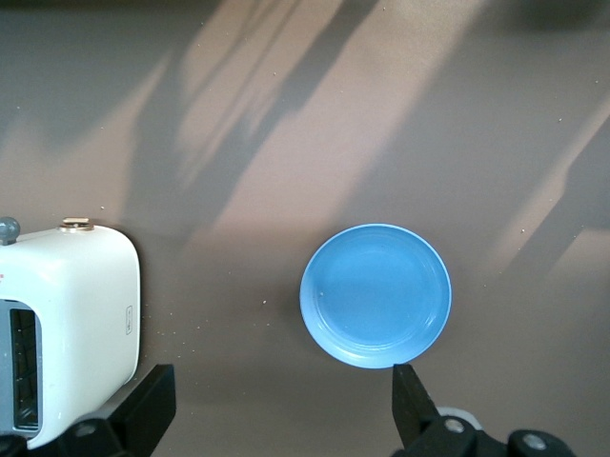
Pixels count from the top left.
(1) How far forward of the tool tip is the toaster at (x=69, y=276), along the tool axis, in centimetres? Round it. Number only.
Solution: 21
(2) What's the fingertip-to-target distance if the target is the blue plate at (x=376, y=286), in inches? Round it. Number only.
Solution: 14
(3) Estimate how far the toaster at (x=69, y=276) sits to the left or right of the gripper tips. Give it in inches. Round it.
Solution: 9 left
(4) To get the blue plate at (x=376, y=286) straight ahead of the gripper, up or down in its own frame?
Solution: down
